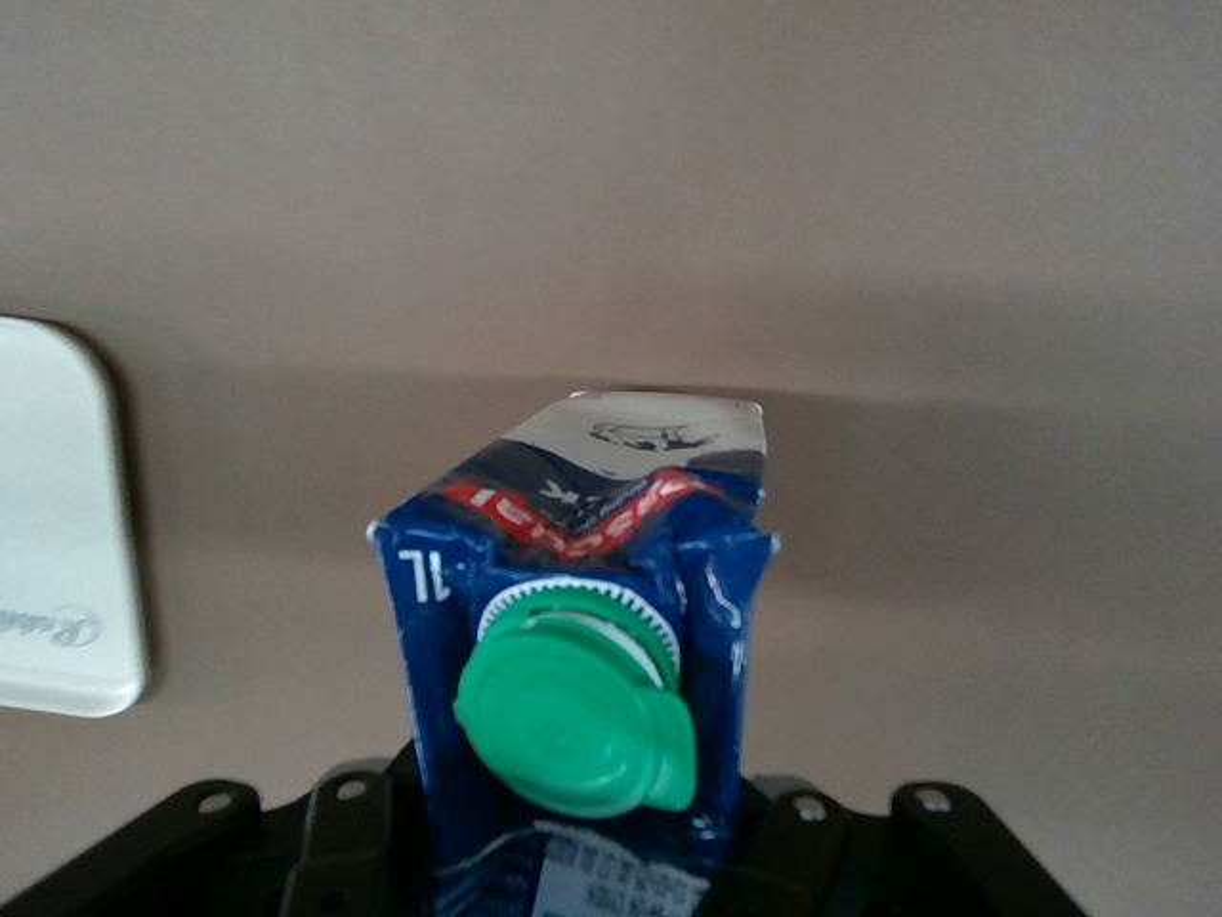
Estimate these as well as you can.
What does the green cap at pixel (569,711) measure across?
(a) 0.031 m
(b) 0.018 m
(a) 0.031 m
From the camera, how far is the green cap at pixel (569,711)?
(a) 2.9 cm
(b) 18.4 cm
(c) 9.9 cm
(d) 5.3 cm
(c) 9.9 cm
